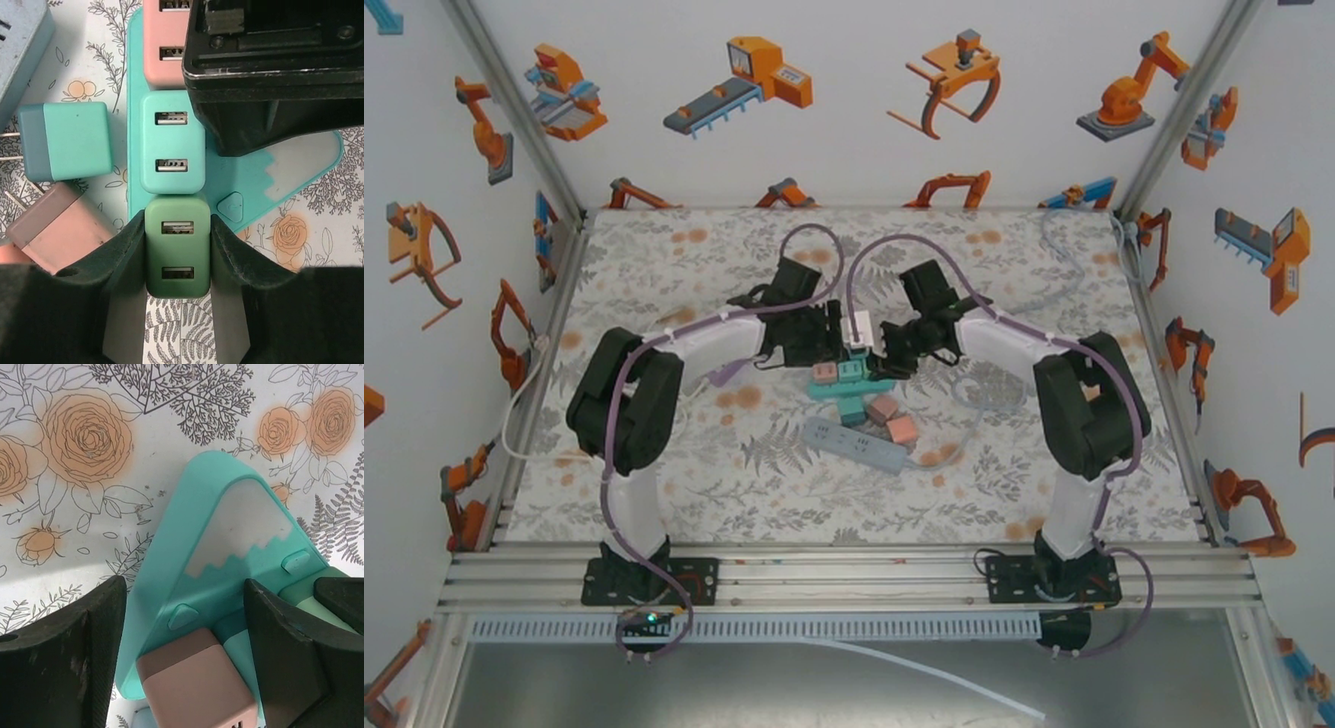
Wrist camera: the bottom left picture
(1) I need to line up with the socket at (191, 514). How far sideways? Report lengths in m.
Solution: Right 0.003 m
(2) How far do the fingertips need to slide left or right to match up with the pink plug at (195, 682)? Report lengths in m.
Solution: Right 0.006 m
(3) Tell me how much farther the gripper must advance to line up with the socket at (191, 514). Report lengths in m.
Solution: 0.010 m
